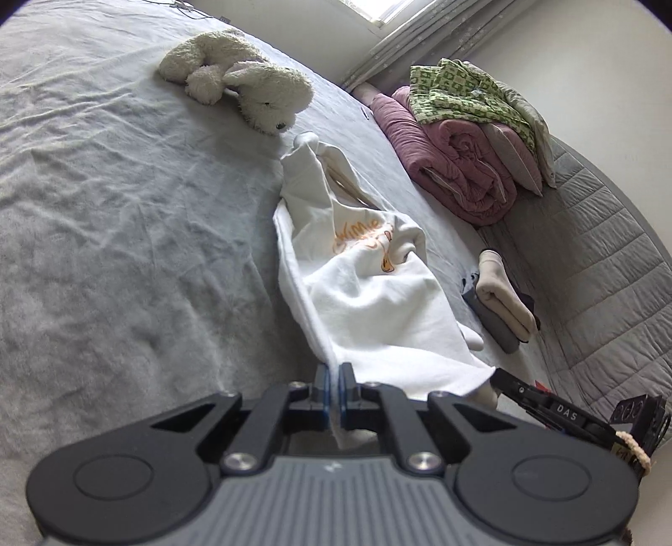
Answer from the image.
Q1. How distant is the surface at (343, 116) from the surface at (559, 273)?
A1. 36.5 inches

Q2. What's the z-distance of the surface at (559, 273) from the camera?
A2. 35.9 inches

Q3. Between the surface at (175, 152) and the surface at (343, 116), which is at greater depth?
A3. the surface at (343, 116)

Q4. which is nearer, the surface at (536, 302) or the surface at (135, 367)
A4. the surface at (135, 367)

